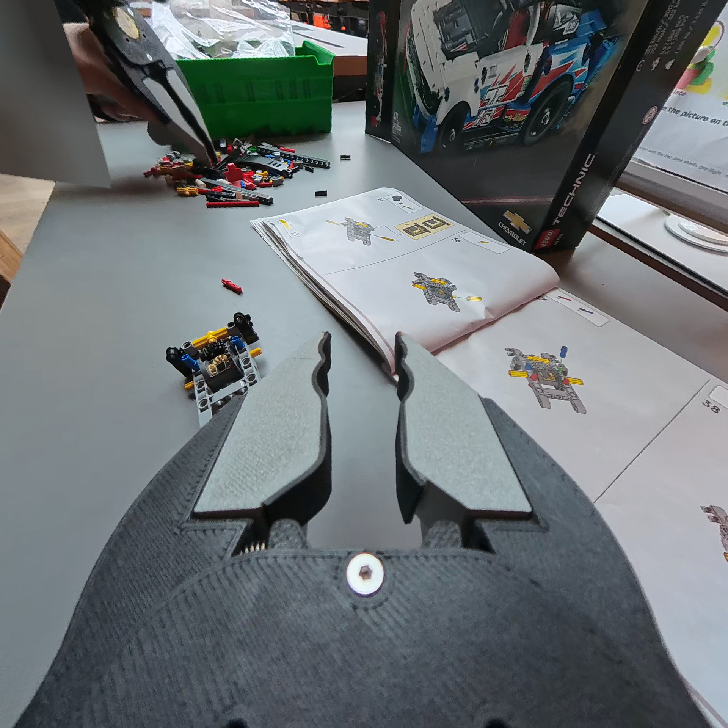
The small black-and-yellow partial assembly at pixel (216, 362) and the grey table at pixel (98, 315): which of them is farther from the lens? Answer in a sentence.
It would be the grey table.
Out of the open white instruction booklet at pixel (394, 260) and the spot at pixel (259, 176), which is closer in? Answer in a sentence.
That's the open white instruction booklet at pixel (394, 260).
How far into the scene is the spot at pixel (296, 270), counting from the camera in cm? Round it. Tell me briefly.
Maybe 30 cm.
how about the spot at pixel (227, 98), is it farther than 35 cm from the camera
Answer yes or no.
Yes.
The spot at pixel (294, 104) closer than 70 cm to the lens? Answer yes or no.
Yes.
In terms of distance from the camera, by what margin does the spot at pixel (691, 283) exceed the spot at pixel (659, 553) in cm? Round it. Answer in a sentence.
That's about 15 cm.
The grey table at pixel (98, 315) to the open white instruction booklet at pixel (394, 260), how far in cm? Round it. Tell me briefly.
About 26 cm, straight-line.
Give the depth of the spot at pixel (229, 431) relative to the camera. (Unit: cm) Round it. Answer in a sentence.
Its depth is about 8 cm.
